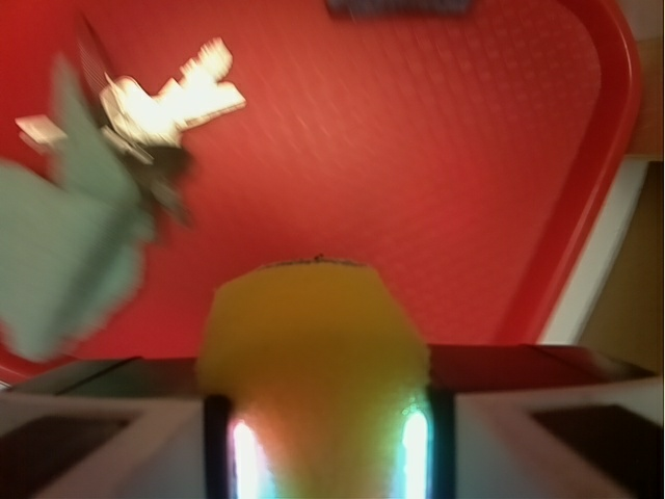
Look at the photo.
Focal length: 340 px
pixel <60, 146> distance from viewpoint: 16 centimetres.
camera depth of pixel <121, 317>: 19 centimetres.
real distance pixel <424, 46> to pixel <457, 327>: 17 centimetres.
sensor-to-pixel <457, 327> distance: 22 centimetres.
camera-to-pixel <79, 30> distance: 15 centimetres.
pixel <175, 35> depth from viewpoint: 16 centimetres.
